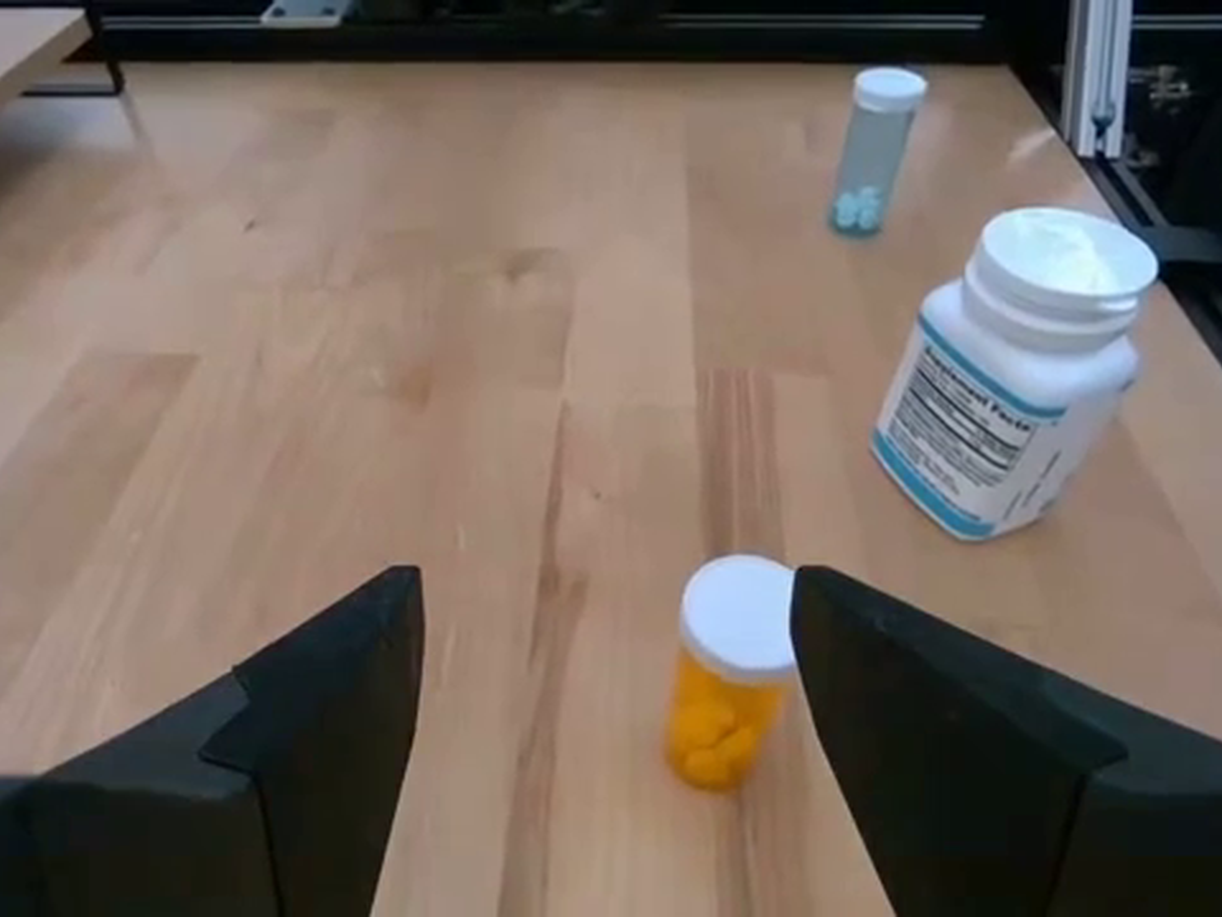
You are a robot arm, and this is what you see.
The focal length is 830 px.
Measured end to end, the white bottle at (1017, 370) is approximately 8.8 cm.
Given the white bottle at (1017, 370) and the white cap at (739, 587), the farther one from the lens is the white bottle.
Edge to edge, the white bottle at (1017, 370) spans 5.4 cm.
